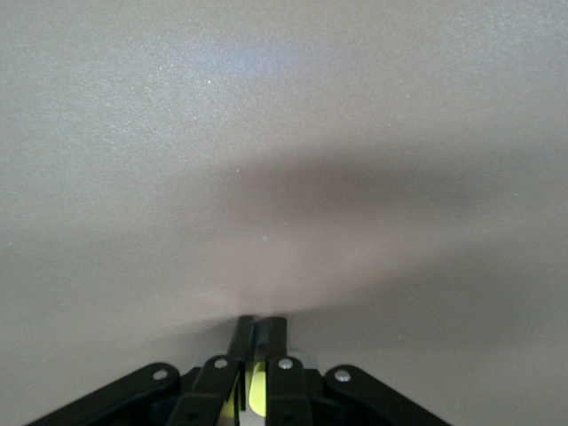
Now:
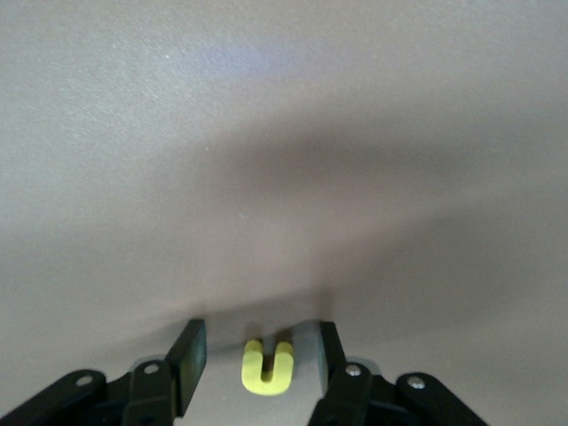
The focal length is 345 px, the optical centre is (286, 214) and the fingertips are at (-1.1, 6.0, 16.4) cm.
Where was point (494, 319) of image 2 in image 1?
[505, 357]
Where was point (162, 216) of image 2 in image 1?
[188, 232]
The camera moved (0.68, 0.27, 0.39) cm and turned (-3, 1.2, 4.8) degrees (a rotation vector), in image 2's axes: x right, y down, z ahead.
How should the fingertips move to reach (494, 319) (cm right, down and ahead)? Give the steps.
Same point in image 1: (505, 357)
Lens distortion: small
With the camera's turn undone = (505, 357) rotated by (3, -1.2, -4.8) degrees = (501, 317)
Parallax in x = 501 - 494 = 7 px, too small to triangulate
Estimated depth: about 16.1 cm
Right of the camera: about 9.9 cm
Down from the camera: about 5.0 cm
From the fingertips = (right, down, depth) - fingertips = (9.9, 5.0, 16.1) - (-1.1, 6.0, 16.4) = (11.0, -1.0, -0.3) cm
Would closing now pinch that exact spot? no
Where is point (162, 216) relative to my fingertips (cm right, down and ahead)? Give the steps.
Same point in image 1: (188, 232)
Lens distortion: small
With the camera's turn undone = (188, 232) rotated by (3, -1.2, -4.8) degrees = (181, 222)
Parallax in x = 181 - 162 = 19 px
Pixels from centre = 181 - 286 = -105 px
Depth = (focal length * move right - pixels from centre * move ahead) / parallax = (345 * 0.68 - (-105) * 0.39) / 19 = (234.6 - (-40.95)) / 19 = 275.55 / 19 = 14.5 cm
Right of the camera = (x - centre x) * depth / focal length = (162 - 286) * 14.5 / 345 = -5.2 cm
Down from the camera = (y - centre y) * depth / focal length = (216 - 214) * 14.5 / 345 = 0.1 cm
From the fingertips = (right, down, depth) - fingertips = (-5.2, 0.1, 14.5) - (-1.1, 6.0, 16.4) = (-4.1, -5.9, -1.9) cm
Would closing now pinch that exact spot? no
